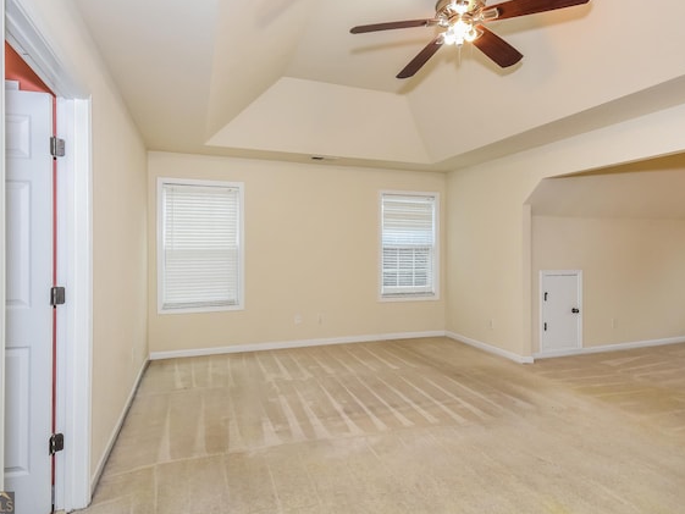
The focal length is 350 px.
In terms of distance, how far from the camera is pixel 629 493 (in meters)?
2.10

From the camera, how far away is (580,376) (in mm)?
4023

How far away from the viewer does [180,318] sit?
4.50m

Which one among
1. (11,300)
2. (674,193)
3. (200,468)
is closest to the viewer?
(11,300)

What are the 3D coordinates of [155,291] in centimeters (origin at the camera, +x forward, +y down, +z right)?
(442, 44, -239)

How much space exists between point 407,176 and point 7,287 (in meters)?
4.97

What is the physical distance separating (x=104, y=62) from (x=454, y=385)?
13.2ft

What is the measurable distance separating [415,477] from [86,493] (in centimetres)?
186

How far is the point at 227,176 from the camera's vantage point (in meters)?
4.68

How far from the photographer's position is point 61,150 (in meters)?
1.79

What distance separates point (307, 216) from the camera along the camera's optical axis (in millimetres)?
5083

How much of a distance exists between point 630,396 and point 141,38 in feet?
16.3

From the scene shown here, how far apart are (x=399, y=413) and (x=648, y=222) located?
4892mm

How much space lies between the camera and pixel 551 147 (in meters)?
4.07

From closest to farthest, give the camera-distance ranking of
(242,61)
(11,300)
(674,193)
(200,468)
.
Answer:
(11,300), (200,468), (242,61), (674,193)

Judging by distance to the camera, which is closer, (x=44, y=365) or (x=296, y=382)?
(x=44, y=365)

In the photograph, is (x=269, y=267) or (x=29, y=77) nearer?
(x=29, y=77)

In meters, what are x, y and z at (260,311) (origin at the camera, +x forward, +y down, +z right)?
(4.86, 0.76, -1.14)

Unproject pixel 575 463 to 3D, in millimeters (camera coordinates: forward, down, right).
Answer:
(2379, 1347, 1515)

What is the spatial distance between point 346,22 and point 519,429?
11.9 feet

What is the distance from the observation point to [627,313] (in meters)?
5.17

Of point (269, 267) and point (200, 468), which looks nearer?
point (200, 468)

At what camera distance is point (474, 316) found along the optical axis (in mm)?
5276
